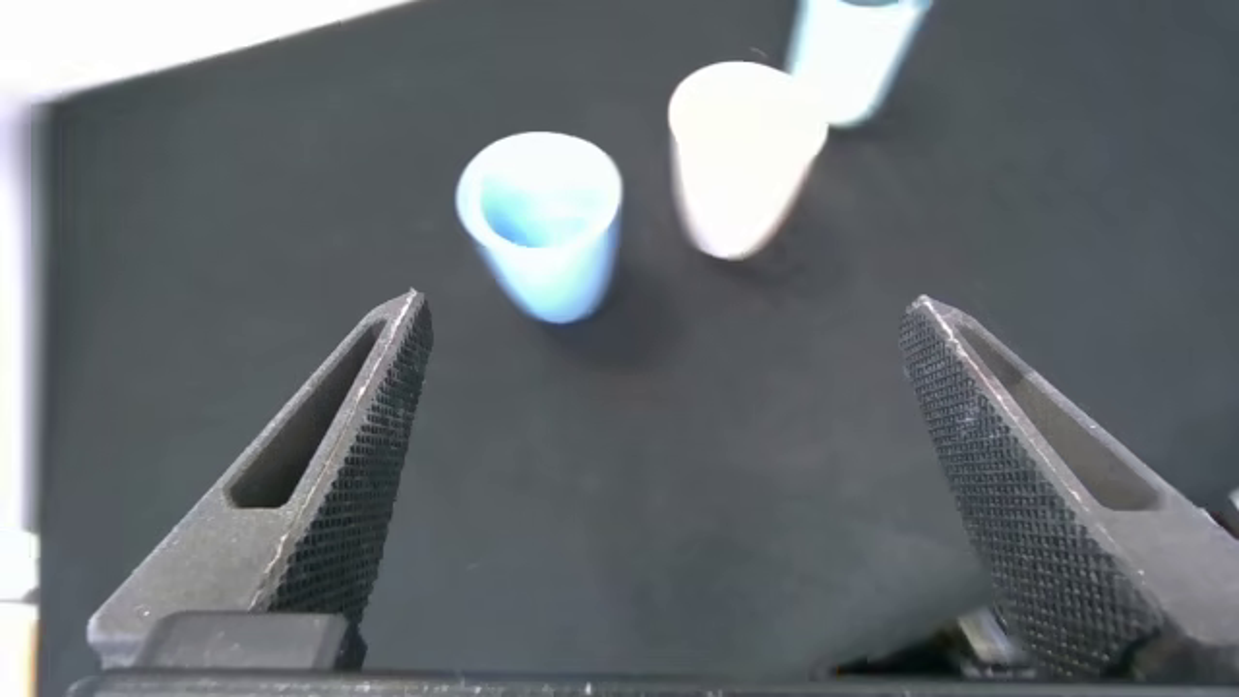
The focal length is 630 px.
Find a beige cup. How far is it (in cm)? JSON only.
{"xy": [746, 117], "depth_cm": 36.9}
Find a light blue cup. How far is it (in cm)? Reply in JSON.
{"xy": [539, 190], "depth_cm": 36.6}
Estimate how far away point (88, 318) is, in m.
0.43
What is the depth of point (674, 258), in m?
0.42
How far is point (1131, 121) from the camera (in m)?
0.45
